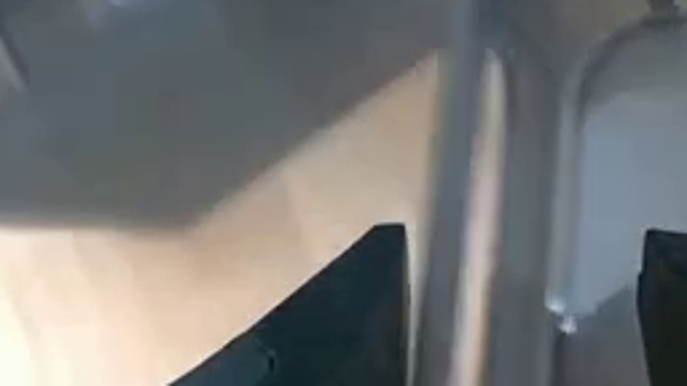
Roughly how far is the spot at pixel (385, 60) from the spot at pixel (60, 384) in the actual scene?
9.4 centimeters

Compute the depth of the spot at pixel (277, 172) in camera coordinates.
18.5 centimeters

How far does the spot at pixel (554, 95) lie from the point of view of this shot?
16.7 centimeters

Tell me how far it is between the spot at pixel (398, 199) and the spot at pixel (277, 172).
2.7 centimeters

